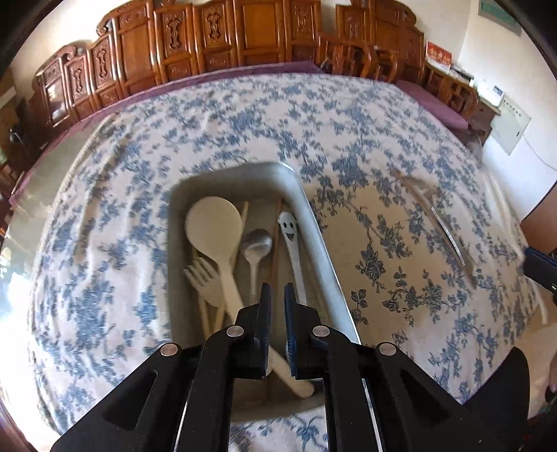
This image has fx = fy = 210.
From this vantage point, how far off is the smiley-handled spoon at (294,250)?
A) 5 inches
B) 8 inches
B) 8 inches
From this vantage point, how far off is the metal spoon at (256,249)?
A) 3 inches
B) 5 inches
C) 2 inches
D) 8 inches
D) 8 inches
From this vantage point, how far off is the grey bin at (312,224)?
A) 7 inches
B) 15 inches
A) 7 inches
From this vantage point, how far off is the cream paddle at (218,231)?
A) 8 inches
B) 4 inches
A) 8 inches
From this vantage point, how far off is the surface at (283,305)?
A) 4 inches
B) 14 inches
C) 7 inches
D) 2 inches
C) 7 inches
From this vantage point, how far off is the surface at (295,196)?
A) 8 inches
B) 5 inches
A) 8 inches
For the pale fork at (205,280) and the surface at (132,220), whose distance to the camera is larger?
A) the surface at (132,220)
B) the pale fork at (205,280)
A) the surface at (132,220)
